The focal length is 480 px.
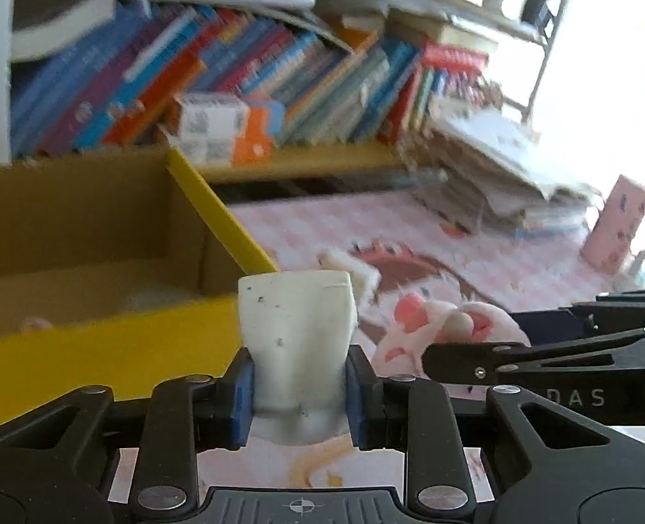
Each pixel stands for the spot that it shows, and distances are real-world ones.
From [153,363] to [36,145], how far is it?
1.261 ft

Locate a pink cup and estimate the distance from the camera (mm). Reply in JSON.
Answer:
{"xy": [618, 229], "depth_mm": 693}

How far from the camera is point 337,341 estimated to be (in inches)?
5.65

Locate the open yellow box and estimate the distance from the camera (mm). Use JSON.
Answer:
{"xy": [46, 358], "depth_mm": 207}

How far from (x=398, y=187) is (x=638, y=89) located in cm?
221.8

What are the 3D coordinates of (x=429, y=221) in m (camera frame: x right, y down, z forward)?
(0.160, -0.059, 0.702)

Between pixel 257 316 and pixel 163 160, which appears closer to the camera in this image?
pixel 257 316

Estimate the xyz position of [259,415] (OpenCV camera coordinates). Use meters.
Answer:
(-0.018, 0.044, 0.133)

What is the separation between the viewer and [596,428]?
2.92 inches

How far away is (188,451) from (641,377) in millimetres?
127

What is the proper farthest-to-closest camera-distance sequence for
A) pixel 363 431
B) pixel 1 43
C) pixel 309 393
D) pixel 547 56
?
pixel 547 56
pixel 1 43
pixel 309 393
pixel 363 431

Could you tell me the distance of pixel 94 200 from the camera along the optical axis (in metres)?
0.390

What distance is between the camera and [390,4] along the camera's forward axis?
2.687 feet

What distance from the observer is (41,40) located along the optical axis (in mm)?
382

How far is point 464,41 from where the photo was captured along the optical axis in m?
0.806

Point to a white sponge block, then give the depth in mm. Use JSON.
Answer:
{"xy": [297, 332], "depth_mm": 144}

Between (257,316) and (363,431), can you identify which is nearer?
(363,431)

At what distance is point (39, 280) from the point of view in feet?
1.274

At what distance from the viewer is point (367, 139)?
32.29 inches

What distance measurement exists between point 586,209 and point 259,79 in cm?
64.8
